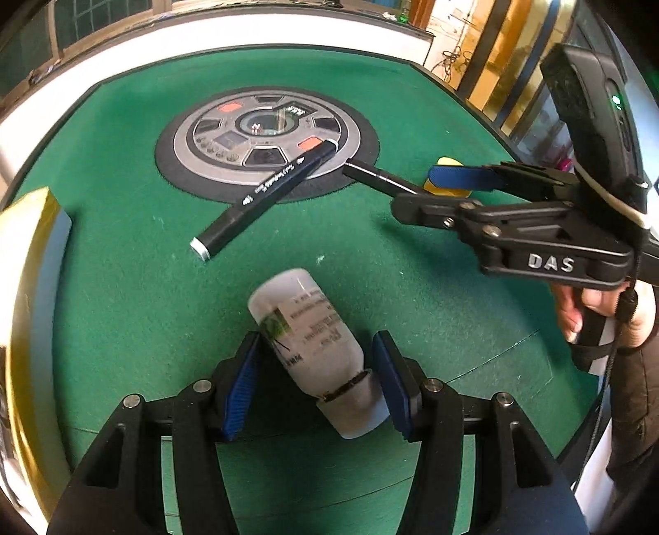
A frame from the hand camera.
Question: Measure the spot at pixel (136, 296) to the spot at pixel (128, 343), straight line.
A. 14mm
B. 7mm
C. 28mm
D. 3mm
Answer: C

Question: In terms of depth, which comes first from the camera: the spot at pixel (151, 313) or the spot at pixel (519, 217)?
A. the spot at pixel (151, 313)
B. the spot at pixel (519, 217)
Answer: B

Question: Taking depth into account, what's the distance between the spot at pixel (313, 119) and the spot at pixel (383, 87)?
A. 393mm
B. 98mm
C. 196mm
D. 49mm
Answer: C

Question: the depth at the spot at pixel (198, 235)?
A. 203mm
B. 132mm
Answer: B

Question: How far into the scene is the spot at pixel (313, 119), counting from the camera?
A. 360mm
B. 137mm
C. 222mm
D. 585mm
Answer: C

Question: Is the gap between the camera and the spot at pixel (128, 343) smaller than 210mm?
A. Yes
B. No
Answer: A

